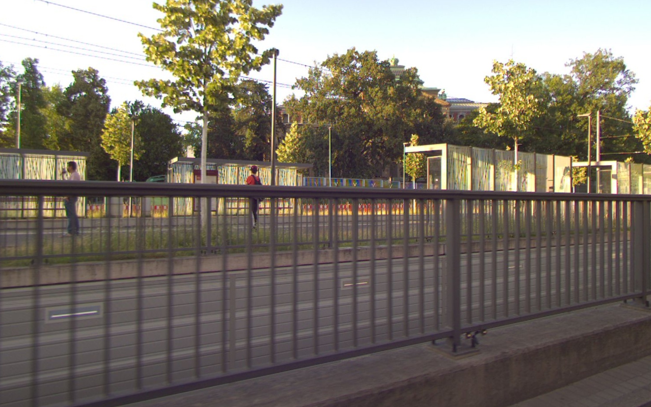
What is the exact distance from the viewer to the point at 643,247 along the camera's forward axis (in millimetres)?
4247

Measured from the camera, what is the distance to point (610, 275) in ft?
13.1

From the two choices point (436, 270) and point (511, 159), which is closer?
point (436, 270)

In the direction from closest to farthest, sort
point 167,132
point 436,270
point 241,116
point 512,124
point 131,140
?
1. point 436,270
2. point 512,124
3. point 131,140
4. point 167,132
5. point 241,116

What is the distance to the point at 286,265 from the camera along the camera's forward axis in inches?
313

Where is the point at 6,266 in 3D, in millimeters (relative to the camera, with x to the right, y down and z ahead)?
(-4342, 820, 5767)

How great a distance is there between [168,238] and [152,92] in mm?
3170

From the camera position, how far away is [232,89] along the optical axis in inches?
338

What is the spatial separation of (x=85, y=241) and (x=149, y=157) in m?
52.1

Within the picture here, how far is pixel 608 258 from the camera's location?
12.8 ft

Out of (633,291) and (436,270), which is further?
(436,270)

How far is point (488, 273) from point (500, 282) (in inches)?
25.1

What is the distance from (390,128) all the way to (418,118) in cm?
492

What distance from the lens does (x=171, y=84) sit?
29.3 ft

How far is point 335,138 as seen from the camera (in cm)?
5856

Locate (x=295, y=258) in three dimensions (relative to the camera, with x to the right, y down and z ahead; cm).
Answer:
(-58, 98, 813)

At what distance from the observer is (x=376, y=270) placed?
9091 millimetres

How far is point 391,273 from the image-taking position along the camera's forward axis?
932 cm

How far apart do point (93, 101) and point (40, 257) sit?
57.2 meters

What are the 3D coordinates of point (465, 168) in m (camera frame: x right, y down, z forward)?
(4.75, -1.14, 15.03)

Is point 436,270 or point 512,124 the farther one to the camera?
point 512,124

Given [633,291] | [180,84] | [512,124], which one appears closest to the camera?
[633,291]

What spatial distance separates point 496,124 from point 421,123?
158ft
